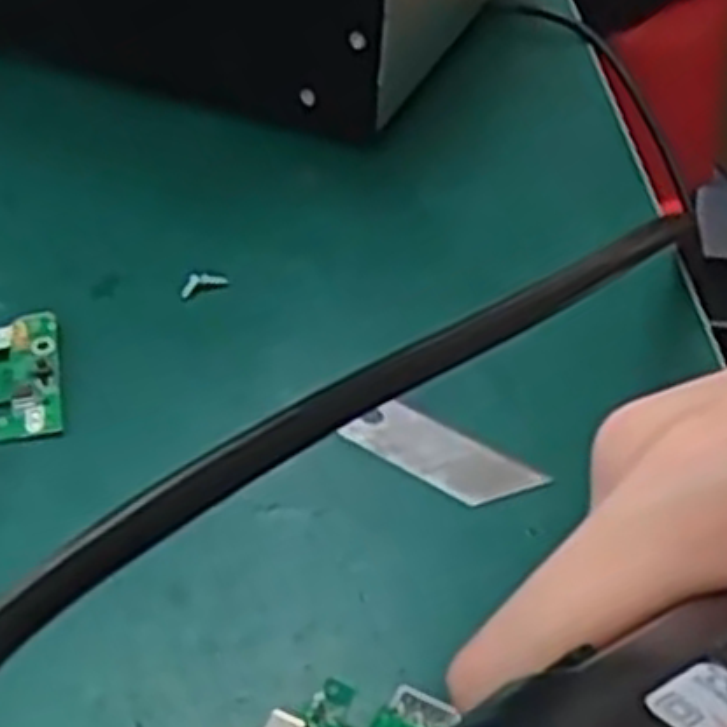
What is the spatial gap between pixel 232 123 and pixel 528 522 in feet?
0.573

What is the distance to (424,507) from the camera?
0.264m

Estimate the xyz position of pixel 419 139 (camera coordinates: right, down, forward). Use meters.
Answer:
(0.016, -0.065, 0.373)

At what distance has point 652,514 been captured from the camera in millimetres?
173

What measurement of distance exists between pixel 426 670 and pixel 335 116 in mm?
187

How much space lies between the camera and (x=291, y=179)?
354 millimetres

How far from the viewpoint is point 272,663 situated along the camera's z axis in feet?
0.764

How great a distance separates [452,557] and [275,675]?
0.151ft

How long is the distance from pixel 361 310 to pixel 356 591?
94mm

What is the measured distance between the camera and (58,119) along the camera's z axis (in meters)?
0.381

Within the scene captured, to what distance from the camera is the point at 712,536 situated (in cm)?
17.1

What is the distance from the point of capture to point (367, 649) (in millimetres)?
237

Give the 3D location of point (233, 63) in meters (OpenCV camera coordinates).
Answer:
(-0.040, -0.090, 0.378)

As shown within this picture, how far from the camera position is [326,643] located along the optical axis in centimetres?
23.7

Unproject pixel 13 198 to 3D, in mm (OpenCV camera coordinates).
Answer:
(-102, -48, 352)

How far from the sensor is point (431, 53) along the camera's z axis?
0.396 m

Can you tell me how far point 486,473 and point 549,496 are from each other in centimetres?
1.4

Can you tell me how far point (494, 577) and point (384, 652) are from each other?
1.14 inches
